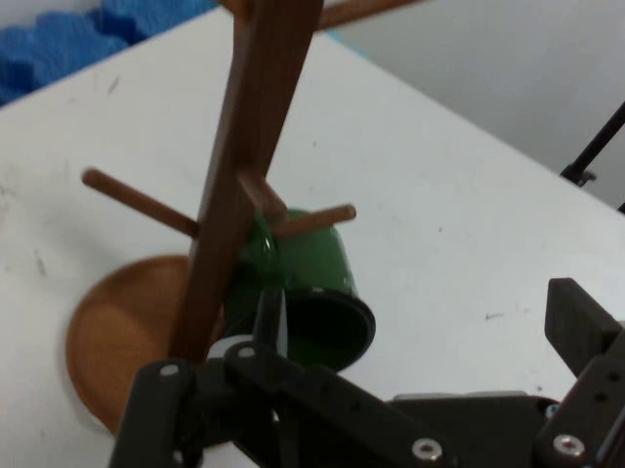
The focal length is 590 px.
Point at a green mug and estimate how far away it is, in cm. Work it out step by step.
Position in the image: (330, 324)
Edge pixels: (237, 267), (372, 315)
Apparent span = sqrt((372 - 237)^2 + (315 - 267)^2) = 143 px
Physical span: about 7.9 cm
Distance from the camera = focal length * physical span / apparent span = 590 * 7.9 / 143 = 32.6 cm
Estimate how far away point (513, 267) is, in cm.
57.0
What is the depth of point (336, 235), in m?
0.362
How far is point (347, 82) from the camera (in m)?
0.690
